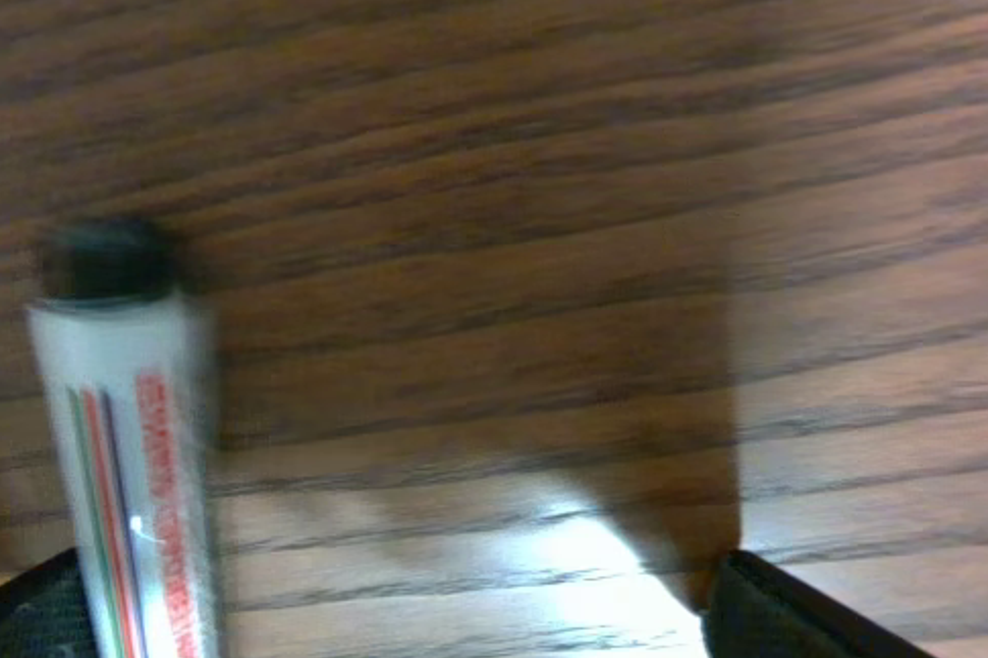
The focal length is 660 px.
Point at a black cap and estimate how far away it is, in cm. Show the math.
Pixel: (104, 255)
Edge pixels: (39, 259), (172, 259)
Span in pixels = 172 − 39 = 133 px
Physical span ≈ 1.7 cm
Depth = focal length × physical span ÷ span in pixels = 660 × 1.7 ÷ 133 = 8.4 cm
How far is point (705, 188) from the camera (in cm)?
7.6
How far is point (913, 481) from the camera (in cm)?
8.9
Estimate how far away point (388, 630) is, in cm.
10.0
